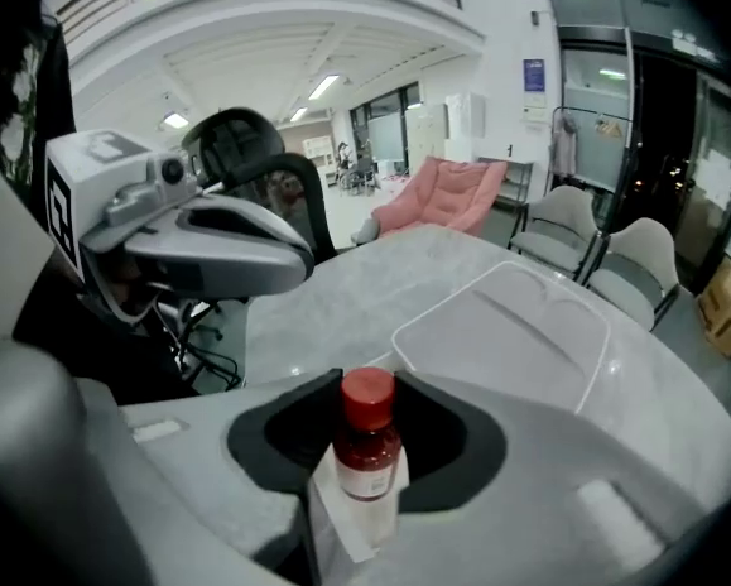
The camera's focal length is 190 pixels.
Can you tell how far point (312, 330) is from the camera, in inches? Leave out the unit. 15.5
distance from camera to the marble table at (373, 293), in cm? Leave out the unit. 43.8
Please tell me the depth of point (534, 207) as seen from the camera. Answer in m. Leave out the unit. 0.993
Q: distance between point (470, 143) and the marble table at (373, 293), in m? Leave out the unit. 3.177
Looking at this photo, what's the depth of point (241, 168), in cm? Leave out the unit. 36.7
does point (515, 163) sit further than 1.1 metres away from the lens Yes.
